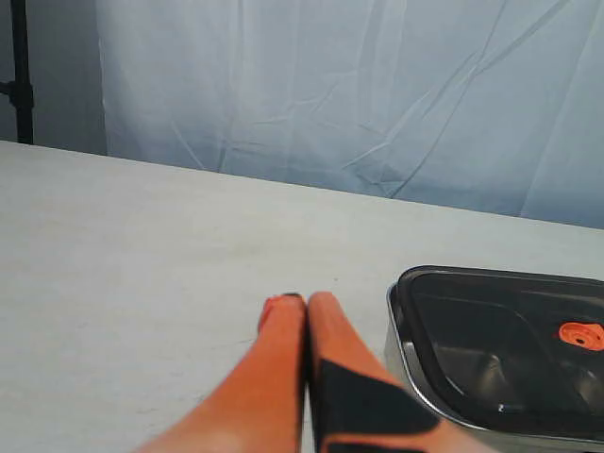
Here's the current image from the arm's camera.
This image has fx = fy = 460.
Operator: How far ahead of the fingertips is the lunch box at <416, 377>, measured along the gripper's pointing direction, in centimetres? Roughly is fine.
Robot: Approx. 13 centimetres.
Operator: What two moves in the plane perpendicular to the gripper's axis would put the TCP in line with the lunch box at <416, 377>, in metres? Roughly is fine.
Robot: It's 0.07 metres right and 0.13 metres down.
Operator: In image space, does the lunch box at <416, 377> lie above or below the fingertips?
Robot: In the picture, the lunch box at <416, 377> is below the fingertips.
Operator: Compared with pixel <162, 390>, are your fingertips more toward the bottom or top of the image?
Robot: The fingertips are nearer the top of the image than pixel <162, 390>.
